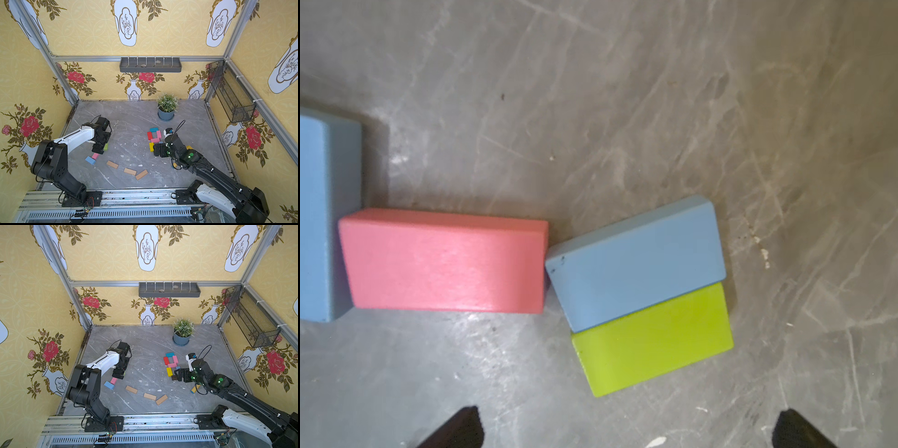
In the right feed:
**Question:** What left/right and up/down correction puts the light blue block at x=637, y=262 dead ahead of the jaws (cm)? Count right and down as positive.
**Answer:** [+0.5, -3.6]

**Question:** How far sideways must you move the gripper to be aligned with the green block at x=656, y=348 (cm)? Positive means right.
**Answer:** +1.4

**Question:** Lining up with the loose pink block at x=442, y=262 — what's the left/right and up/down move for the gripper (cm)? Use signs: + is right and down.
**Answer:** [-5.9, -4.0]

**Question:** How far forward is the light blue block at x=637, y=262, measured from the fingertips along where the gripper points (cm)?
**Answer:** 3.3

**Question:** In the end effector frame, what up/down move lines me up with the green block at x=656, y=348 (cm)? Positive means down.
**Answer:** -0.2

